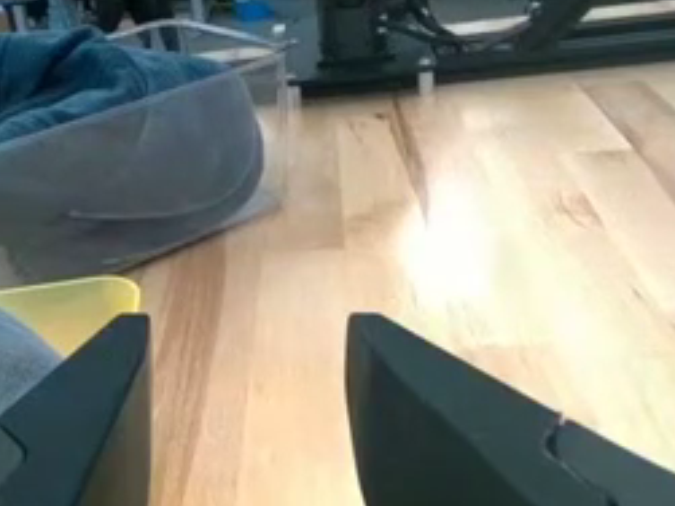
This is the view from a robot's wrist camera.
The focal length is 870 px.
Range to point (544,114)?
The range from the camera to point (544,114) is 68 cm.

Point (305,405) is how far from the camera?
Measured from the camera, point (305,405) is 39 cm away.

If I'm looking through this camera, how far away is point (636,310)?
From the viewpoint of this photo, point (636,310) is 44 cm away.

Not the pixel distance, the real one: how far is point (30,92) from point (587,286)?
Point (587,286) lies at a distance from point (30,92) of about 32 cm.

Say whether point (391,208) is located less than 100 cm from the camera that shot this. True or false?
True.

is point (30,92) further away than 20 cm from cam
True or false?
True.

